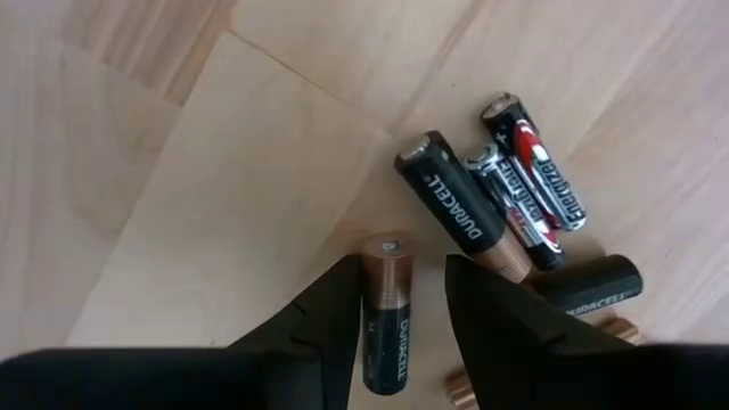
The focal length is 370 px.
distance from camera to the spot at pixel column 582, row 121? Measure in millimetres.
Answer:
About 94 mm
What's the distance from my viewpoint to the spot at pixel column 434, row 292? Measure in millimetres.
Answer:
About 106 mm
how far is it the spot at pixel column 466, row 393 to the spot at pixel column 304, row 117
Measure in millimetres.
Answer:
About 101 mm
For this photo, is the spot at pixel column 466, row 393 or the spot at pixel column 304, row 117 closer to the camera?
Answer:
The spot at pixel column 304, row 117
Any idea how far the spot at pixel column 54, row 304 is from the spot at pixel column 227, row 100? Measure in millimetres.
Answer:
About 68 mm
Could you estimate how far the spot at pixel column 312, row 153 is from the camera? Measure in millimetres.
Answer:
About 86 mm
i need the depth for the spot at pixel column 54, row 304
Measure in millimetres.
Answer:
About 91 mm
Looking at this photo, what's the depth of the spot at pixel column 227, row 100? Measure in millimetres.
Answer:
About 80 mm
